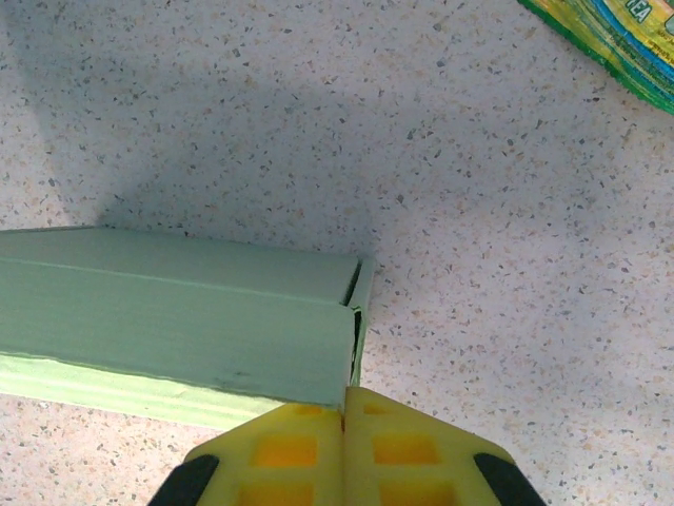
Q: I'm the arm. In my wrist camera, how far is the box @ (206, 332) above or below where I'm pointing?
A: Up 0.013 m.
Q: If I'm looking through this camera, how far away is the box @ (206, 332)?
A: Roughly 0.097 m.
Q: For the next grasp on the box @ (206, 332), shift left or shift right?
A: Left.
